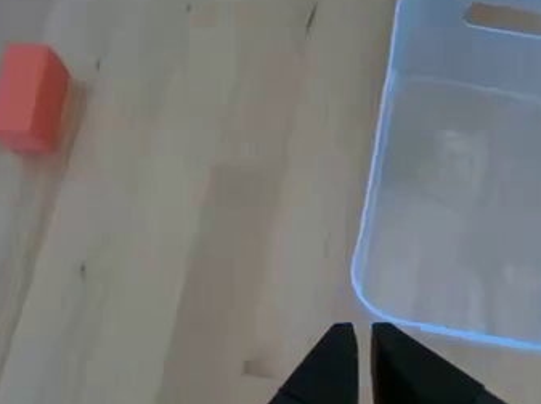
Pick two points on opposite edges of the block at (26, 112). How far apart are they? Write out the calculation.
Actual size ≈ 7.0 cm
Endpoints: (20, 153), (36, 45)
Size in the image = √((36 - 20)² + (153 - 45)²) = 109 px
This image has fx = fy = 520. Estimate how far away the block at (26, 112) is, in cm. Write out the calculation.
Depth = focal length · actual size / size in the image = 520 · 7.0 / 109 = 33.4 cm
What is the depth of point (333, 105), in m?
0.36
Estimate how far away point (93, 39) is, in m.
0.37
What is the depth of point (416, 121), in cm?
35.6
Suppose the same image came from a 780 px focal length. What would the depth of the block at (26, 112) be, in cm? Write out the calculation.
Depth = focal length · actual size / size in the image = 780 · 7.0 / 109 = 50.1 cm
